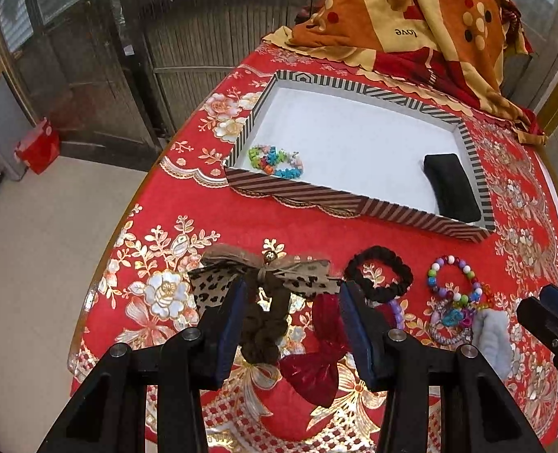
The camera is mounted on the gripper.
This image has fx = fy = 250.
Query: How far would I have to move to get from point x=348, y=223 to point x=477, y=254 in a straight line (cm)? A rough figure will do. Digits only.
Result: 18
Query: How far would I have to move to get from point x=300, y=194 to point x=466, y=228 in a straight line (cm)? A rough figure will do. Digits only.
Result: 20
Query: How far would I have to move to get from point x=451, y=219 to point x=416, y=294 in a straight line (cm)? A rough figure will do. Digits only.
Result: 9
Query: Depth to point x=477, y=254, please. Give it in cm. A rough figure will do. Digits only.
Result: 25
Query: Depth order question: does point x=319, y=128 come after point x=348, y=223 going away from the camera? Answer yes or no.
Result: yes
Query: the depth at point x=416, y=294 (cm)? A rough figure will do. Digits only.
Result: 23
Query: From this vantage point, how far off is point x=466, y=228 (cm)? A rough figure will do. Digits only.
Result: 23
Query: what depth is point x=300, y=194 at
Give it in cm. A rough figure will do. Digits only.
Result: 26
